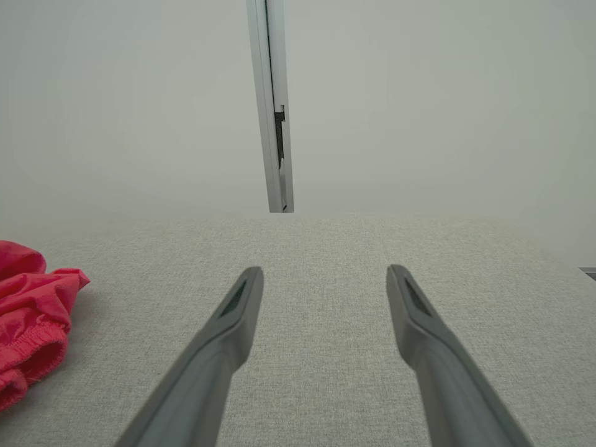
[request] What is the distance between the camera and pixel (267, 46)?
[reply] 53.9cm
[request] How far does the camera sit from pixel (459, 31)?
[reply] 50.9cm
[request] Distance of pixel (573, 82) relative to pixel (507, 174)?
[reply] 20.6cm
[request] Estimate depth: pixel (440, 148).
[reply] 59.9cm
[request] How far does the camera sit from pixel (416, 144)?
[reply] 59.6cm
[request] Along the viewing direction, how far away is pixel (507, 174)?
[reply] 62.2cm
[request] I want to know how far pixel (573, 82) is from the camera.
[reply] 53.8cm
